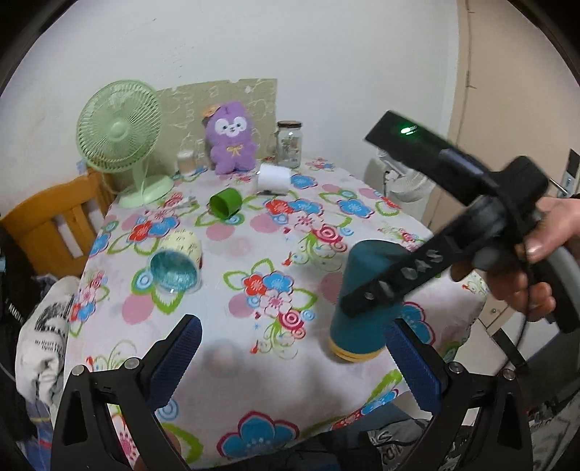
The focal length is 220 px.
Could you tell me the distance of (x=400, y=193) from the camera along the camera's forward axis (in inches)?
31.80

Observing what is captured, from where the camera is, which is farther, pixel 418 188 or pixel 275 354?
pixel 418 188

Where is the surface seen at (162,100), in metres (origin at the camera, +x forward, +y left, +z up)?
(0.449, 0.373, 0.439)

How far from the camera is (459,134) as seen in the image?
33.35 inches

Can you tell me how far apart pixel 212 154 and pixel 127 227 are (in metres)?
0.313

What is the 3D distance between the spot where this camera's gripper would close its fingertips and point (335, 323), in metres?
0.081

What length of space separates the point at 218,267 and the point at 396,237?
322 mm

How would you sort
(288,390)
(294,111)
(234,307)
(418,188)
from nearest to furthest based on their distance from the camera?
(288,390), (234,307), (294,111), (418,188)

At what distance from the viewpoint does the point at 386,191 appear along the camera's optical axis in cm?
85.0

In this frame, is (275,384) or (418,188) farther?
(418,188)

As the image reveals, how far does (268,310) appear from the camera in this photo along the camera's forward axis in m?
0.268

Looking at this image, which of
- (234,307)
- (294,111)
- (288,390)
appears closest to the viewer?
(288,390)

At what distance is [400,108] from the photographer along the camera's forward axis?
0.782m

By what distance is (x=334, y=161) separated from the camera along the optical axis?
0.842 metres

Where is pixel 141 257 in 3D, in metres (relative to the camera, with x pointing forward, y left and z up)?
(0.329, 0.265, -0.008)

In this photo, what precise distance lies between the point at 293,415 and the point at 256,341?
0.307ft

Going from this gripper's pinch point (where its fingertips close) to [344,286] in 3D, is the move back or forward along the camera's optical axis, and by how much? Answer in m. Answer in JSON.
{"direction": "forward", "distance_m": 0.051}

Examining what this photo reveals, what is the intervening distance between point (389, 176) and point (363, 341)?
2.657 ft

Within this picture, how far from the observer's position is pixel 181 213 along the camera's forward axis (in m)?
0.433

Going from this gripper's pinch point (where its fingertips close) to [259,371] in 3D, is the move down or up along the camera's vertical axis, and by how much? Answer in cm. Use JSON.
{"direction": "down", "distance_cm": 8.9}

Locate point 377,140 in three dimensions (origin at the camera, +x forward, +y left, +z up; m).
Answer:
(0.120, -0.054, 0.071)

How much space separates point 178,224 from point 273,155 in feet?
1.480

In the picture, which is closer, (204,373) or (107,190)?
(204,373)

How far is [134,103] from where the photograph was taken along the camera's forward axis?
0.295 m

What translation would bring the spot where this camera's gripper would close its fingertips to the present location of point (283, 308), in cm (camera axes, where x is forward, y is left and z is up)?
(14.1, 1.0, -3.5)

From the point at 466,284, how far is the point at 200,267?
0.447m

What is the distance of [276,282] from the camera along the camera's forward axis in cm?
30.4
